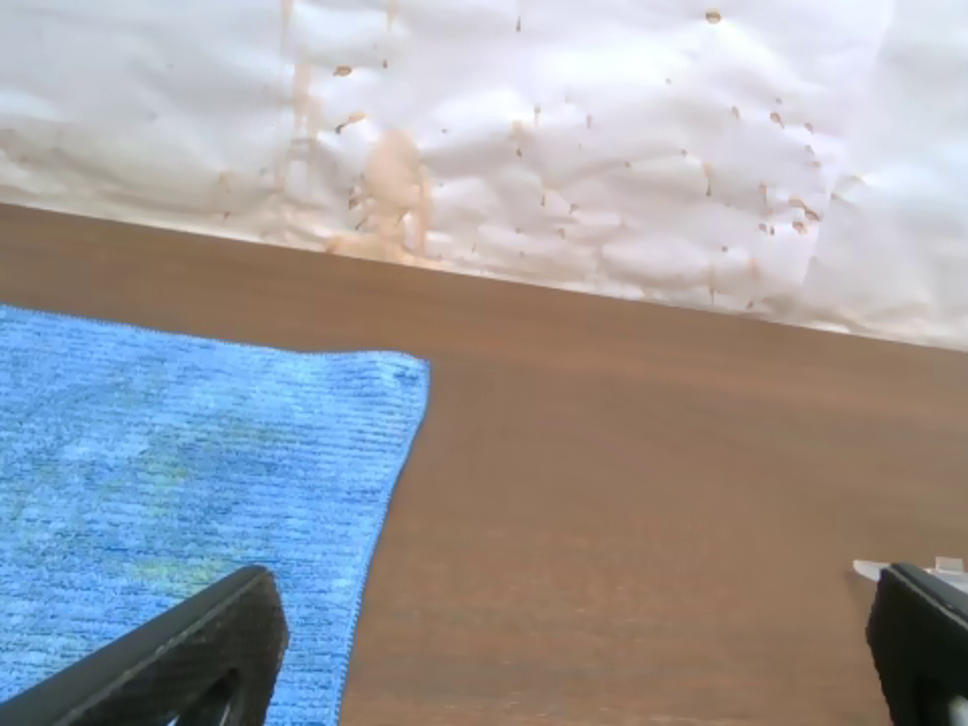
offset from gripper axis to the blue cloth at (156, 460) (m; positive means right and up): -0.223, -0.121
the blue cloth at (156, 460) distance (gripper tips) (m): 0.319
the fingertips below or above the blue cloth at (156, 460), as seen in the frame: below
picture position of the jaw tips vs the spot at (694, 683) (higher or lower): higher
